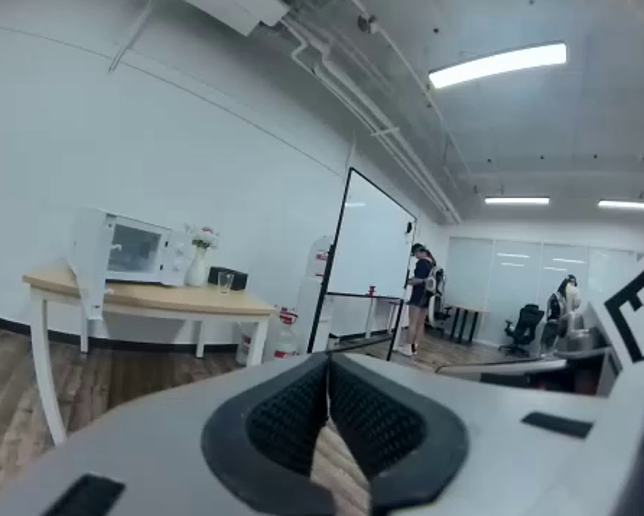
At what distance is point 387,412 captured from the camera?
0.225ft

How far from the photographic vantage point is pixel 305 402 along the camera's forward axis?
0.087m

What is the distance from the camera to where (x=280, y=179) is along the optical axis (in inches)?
83.17

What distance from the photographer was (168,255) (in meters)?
0.842

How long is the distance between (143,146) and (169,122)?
0.955 ft

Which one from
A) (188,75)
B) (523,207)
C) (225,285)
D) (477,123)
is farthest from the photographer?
(523,207)

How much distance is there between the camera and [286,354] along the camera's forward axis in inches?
68.10

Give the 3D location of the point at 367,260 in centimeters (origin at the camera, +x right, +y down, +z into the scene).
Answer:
(36.4, 2.5, 172.4)

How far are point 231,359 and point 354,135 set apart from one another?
3.108 meters

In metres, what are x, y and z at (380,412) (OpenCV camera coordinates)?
(0.022, 0.059, 0.072)

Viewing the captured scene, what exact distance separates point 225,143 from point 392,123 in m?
1.885

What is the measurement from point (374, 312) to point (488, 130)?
3751 mm

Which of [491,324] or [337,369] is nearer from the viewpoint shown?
[337,369]

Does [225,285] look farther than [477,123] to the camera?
No

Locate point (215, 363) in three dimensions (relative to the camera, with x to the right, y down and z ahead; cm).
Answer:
(-90.3, 90.7, 167.6)

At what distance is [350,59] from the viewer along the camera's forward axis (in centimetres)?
218.3

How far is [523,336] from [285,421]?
521.0cm

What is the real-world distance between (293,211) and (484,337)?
4.823 m

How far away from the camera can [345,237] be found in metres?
1.509

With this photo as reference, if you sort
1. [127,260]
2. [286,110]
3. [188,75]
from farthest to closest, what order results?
[286,110] > [188,75] > [127,260]

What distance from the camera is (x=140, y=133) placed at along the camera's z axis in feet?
4.001

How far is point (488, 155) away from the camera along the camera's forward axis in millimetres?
3483

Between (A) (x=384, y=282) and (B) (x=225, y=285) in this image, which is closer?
(B) (x=225, y=285)
